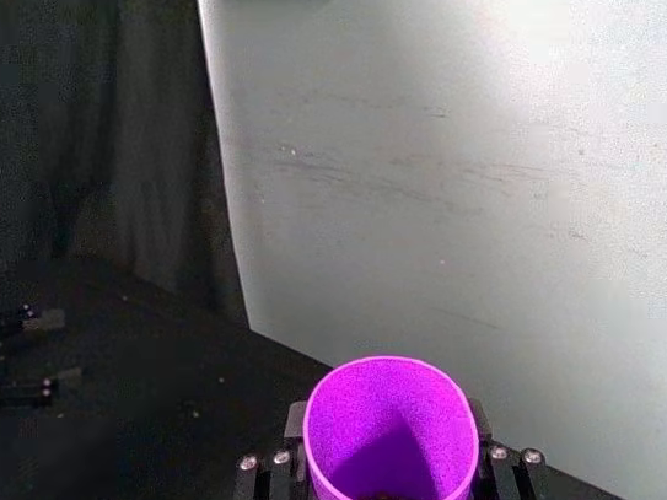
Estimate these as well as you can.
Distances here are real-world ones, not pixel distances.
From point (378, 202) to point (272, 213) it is 26 centimetres.
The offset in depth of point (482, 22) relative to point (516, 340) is -11 centimetres.
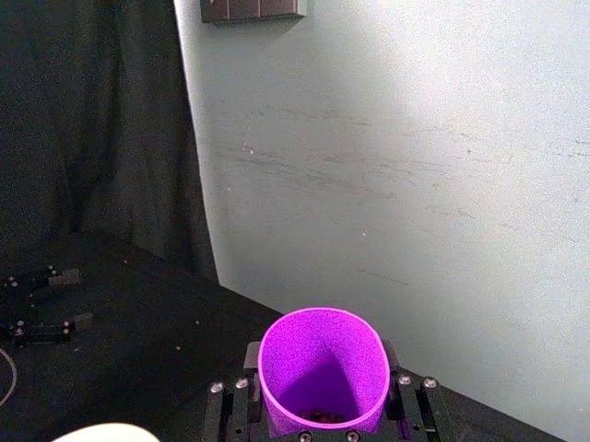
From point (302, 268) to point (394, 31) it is 56 centimetres.
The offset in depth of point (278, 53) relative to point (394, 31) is 15 centimetres.
